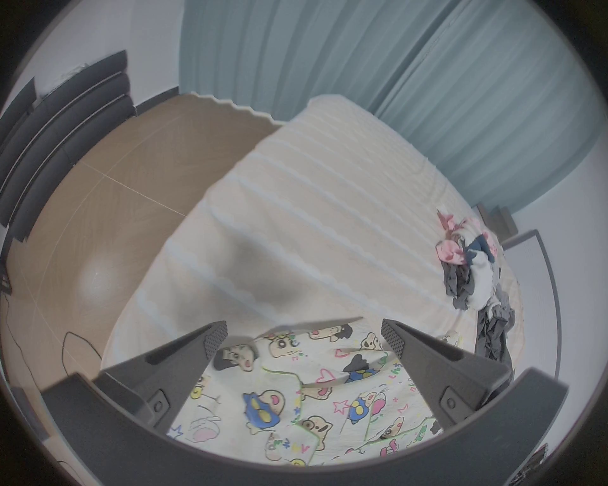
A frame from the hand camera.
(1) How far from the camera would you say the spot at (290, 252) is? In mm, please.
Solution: The spot at (290, 252) sits about 234 mm away.
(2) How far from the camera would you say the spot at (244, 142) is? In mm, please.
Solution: The spot at (244, 142) sits about 910 mm away.
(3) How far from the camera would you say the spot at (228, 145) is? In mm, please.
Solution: The spot at (228, 145) sits about 857 mm away.
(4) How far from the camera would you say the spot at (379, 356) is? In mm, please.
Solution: The spot at (379, 356) sits about 187 mm away.
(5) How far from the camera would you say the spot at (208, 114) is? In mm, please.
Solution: The spot at (208, 114) sits about 935 mm away.
